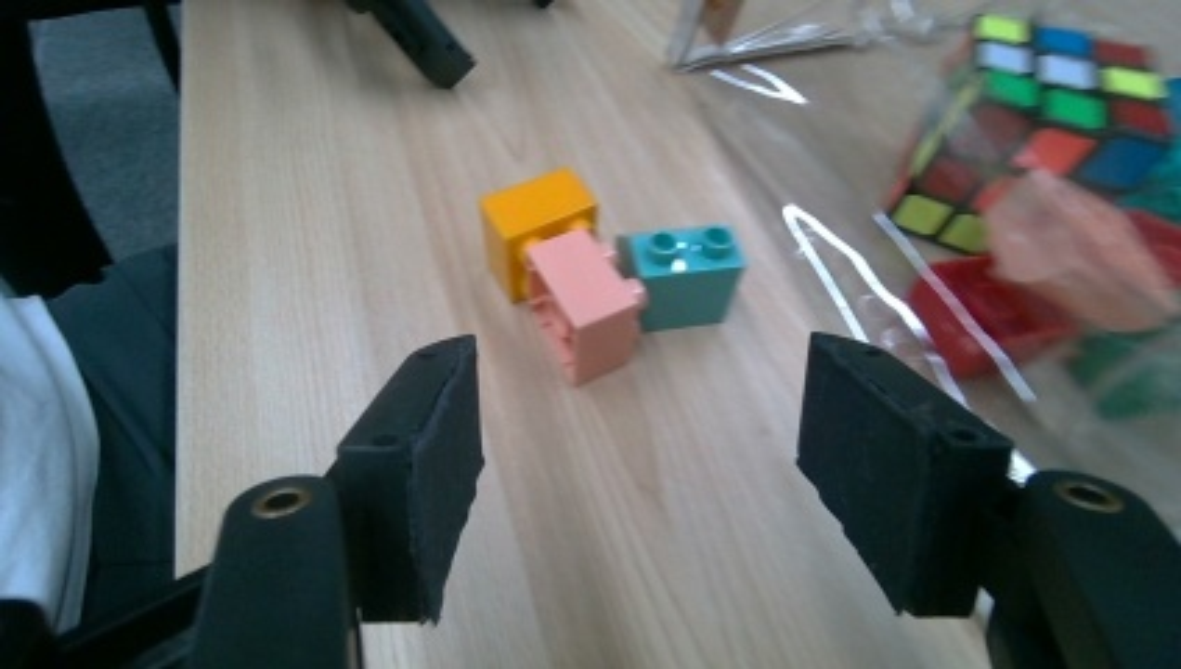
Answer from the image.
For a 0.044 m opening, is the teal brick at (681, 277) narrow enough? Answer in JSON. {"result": true}
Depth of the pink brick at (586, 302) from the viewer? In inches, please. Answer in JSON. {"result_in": 6.4}
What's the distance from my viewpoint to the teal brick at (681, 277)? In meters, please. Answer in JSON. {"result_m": 0.176}
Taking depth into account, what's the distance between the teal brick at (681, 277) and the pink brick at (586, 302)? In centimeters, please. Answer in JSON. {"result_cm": 3.1}
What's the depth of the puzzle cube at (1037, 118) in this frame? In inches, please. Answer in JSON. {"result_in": 6.8}
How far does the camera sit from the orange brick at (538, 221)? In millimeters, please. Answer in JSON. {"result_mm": 178}
